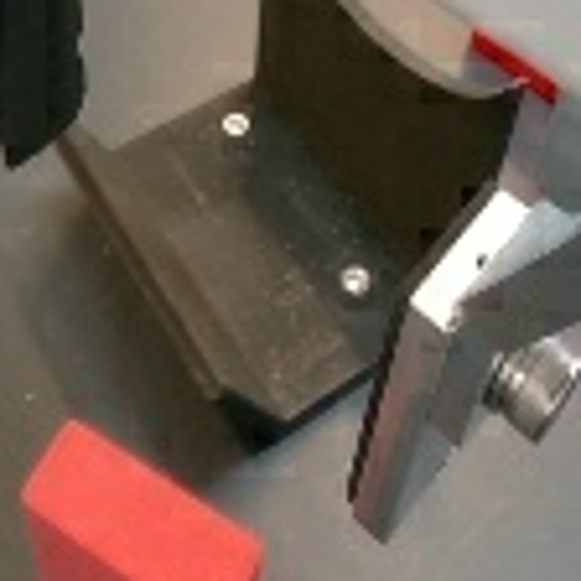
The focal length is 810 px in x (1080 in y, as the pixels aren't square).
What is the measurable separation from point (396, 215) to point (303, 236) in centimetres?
3.4

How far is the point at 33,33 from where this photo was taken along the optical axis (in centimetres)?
13.5

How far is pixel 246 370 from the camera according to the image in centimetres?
26.4

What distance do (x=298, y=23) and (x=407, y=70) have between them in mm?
57

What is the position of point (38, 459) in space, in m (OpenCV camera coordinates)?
(-0.082, 0.041, 0.253)

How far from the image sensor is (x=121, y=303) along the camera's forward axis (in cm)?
29.2

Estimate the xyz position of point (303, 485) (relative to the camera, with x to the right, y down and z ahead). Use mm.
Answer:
(4, 47, 259)

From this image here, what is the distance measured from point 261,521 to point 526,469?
0.087 meters

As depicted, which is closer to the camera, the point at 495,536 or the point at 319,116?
the point at 495,536

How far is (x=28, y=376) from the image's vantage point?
0.270 metres

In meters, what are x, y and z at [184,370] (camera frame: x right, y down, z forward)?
(-0.037, 0.021, 0.279)

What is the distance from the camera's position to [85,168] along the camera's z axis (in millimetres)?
274

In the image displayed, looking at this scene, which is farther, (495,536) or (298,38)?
(298,38)

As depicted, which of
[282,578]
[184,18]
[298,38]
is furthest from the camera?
[184,18]

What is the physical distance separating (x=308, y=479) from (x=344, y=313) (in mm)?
51

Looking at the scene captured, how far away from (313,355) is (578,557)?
0.094 meters

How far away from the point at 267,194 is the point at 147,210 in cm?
4.6

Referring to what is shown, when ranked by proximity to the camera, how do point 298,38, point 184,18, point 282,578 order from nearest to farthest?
point 282,578, point 298,38, point 184,18

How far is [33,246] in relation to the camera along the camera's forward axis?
30.3 cm

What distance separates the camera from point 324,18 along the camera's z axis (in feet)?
1.009

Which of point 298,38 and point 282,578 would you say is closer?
point 282,578

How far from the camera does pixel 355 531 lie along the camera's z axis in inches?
9.94

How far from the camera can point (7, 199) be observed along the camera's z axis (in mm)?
315
